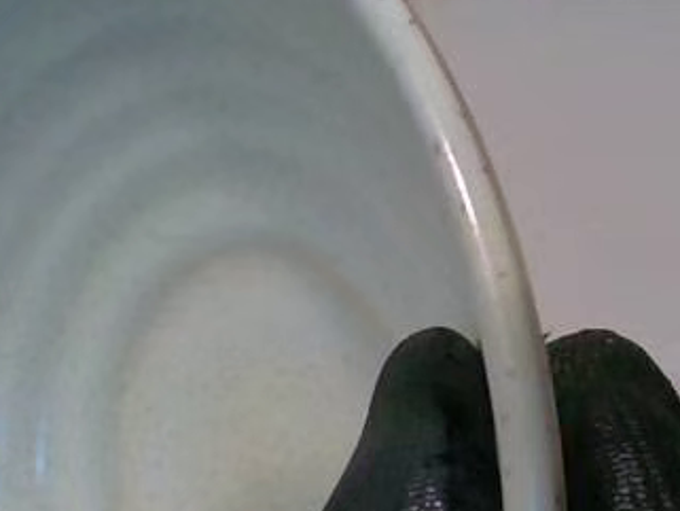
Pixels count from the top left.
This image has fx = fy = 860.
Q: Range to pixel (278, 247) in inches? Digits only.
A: 5.1
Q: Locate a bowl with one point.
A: (104, 346)
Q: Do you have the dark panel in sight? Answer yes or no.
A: No
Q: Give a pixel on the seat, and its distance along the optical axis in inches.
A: Not in frame
